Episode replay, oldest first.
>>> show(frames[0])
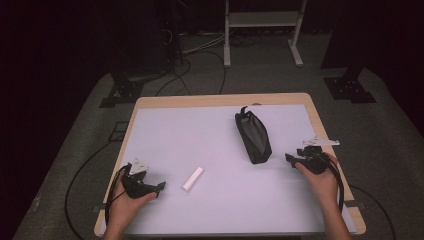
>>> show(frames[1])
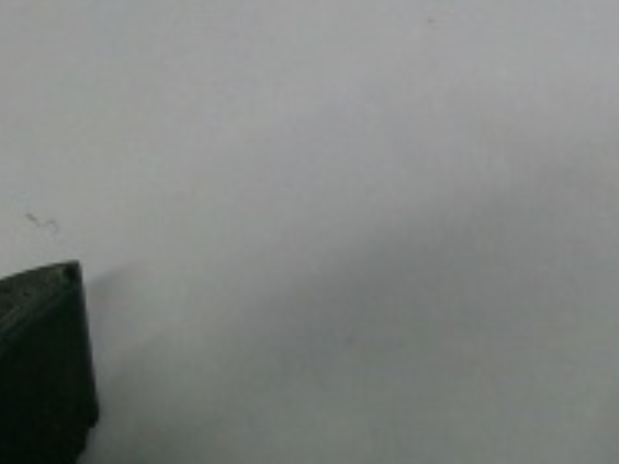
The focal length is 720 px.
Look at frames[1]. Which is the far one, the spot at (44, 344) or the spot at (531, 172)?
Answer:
The spot at (531, 172)
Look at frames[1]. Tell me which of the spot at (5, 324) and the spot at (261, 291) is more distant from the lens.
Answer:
The spot at (261, 291)
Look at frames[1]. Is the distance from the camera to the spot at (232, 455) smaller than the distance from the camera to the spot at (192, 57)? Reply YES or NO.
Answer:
YES
